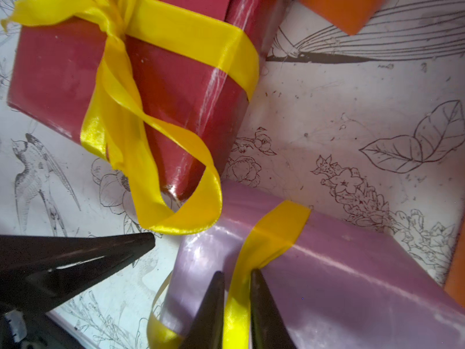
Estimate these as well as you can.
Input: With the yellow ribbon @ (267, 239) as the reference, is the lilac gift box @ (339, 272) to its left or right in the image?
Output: right
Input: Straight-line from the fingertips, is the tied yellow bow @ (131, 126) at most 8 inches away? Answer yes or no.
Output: yes
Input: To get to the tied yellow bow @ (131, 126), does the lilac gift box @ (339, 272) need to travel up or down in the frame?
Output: up
